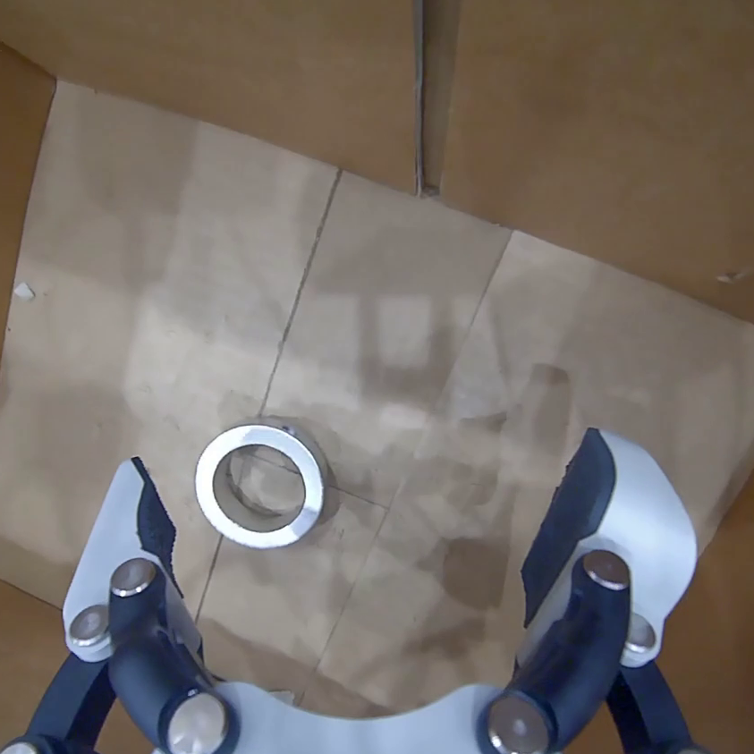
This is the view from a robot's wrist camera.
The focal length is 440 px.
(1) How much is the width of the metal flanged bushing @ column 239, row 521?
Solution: roughly 5.0 centimetres
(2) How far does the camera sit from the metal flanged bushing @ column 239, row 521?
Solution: roughly 16.9 centimetres
